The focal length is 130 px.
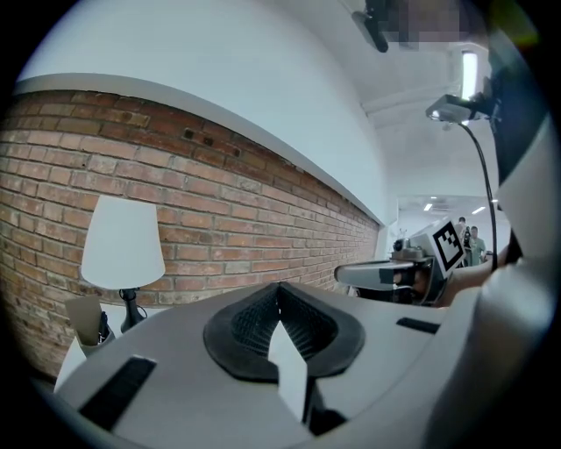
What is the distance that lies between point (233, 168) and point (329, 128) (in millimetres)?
612

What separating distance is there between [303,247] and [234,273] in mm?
433

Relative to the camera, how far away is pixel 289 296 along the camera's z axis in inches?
3.59

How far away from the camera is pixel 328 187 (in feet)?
3.011

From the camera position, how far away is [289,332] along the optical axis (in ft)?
0.298

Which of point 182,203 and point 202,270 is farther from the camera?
point 202,270

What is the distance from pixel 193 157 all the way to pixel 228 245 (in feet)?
1.126

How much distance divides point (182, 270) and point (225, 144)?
483mm

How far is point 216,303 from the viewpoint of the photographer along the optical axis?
0.240ft

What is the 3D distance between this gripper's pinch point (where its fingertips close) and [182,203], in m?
0.432

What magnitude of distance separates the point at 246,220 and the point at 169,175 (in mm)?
321

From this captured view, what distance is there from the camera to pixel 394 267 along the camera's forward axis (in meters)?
0.126

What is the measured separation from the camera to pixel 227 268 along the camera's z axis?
48.8 cm

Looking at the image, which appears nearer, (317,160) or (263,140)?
(263,140)

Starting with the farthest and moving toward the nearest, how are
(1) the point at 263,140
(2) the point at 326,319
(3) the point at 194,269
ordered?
1. (1) the point at 263,140
2. (3) the point at 194,269
3. (2) the point at 326,319

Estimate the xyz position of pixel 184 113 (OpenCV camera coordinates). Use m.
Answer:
(-0.331, -0.380, 0.320)

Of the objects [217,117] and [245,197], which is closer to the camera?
[217,117]

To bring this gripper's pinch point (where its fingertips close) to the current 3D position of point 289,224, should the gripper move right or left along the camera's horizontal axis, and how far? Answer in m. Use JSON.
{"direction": "right", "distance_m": 0.044}

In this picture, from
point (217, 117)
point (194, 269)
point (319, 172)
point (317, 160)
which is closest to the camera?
point (217, 117)

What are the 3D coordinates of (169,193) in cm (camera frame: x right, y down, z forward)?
(-34.7, -9.3, 34.2)

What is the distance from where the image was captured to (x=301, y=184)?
72.7 cm

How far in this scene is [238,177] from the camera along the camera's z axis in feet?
1.611

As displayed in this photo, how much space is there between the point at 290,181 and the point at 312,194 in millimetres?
198

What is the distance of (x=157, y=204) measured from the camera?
32.0 cm

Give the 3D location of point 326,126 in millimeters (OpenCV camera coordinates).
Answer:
(267, -552, 639)

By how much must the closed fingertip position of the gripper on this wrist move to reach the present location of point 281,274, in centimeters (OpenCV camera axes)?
(0.3, 22.1, 57.0)

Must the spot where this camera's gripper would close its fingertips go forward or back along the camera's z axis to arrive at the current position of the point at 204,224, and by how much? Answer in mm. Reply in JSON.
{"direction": "forward", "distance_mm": 314}
